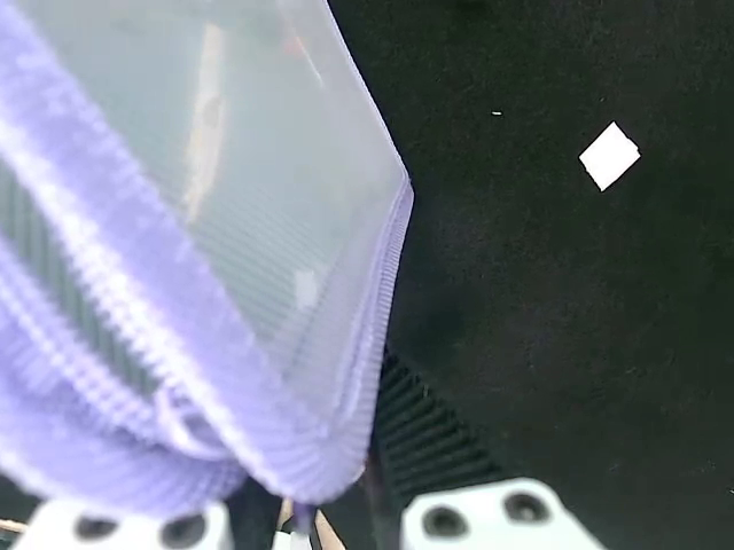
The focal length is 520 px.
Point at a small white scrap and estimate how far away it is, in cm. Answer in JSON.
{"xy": [608, 155], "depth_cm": 25.1}
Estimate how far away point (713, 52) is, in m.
0.240
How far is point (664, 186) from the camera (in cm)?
25.4
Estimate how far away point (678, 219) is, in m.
0.258
